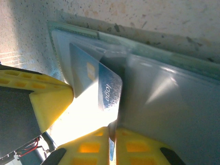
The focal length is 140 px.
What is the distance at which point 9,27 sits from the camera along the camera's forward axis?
233mm

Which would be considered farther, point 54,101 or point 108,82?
point 54,101

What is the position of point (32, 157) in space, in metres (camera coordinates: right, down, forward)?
(-0.278, 0.264, 0.477)

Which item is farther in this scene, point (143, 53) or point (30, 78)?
point (30, 78)

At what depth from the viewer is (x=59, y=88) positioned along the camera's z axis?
114mm

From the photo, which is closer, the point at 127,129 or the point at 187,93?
the point at 187,93

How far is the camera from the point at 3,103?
0.087 meters

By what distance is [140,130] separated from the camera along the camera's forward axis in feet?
0.268

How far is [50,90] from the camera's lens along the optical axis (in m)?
0.106

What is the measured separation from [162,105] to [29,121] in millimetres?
91

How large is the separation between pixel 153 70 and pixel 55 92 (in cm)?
7.8

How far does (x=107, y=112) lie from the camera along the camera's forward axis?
0.097 meters

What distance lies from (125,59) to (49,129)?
0.286 m

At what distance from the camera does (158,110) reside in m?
0.069

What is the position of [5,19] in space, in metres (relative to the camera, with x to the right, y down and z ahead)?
(-0.185, -0.114, 0.234)

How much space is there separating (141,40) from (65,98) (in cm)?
8.1

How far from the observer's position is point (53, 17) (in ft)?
0.397
